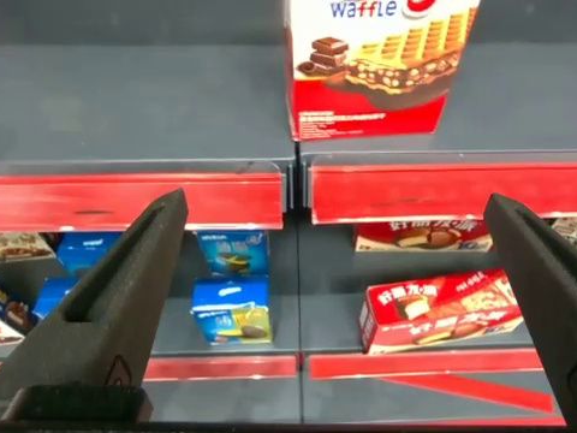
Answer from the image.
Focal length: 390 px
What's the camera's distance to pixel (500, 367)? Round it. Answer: About 60 centimeters.
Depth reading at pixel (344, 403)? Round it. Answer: About 70 centimeters.
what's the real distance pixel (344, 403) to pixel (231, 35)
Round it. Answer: About 62 centimeters.
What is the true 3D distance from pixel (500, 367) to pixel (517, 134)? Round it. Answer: About 48 centimeters.
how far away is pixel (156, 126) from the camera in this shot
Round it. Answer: About 28 centimeters.
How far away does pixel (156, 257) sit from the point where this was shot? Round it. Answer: About 10 centimeters.
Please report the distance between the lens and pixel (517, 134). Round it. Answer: About 26 centimeters.
